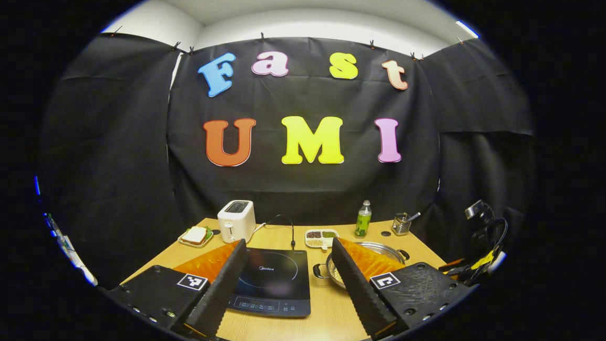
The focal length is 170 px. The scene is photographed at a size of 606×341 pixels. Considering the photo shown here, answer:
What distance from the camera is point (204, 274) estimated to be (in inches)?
2.86

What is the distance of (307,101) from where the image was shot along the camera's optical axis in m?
0.84

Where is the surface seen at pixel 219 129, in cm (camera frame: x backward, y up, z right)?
(-82.2, 25.8, -45.6)

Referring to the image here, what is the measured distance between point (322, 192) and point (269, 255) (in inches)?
19.49

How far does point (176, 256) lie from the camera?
42.5 cm

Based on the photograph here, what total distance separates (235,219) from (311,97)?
0.78 metres

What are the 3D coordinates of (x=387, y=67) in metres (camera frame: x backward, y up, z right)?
(-0.816, 0.774, 0.580)

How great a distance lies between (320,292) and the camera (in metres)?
0.34

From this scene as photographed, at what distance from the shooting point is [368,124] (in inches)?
34.64

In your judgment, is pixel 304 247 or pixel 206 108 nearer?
pixel 304 247

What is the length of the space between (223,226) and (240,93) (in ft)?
2.57

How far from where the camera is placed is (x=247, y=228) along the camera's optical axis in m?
0.64

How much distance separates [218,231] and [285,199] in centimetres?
39.5

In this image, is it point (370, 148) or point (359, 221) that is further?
point (370, 148)

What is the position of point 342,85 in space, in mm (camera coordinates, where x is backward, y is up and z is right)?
(-832, 550, 233)

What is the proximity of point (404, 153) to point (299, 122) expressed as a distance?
26.29 inches

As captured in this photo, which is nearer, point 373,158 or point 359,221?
point 359,221

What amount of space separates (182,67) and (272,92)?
765mm

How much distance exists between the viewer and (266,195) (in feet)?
2.88

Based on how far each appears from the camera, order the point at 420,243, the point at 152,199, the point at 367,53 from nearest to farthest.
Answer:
1. the point at 420,243
2. the point at 152,199
3. the point at 367,53

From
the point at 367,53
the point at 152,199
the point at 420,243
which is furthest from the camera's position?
the point at 367,53

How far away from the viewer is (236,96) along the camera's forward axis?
811 mm

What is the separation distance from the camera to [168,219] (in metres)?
0.73
